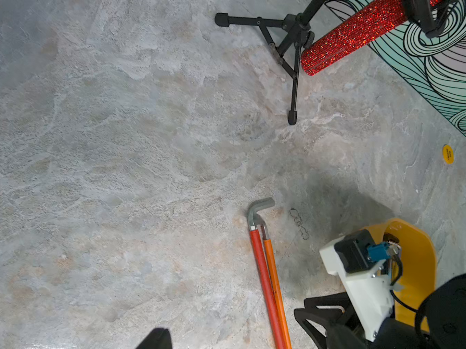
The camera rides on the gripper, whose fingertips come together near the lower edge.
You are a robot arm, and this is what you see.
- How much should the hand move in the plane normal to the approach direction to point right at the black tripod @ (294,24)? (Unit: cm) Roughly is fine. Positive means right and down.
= 6, -16
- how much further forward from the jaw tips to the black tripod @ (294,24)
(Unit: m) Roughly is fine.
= 0.35
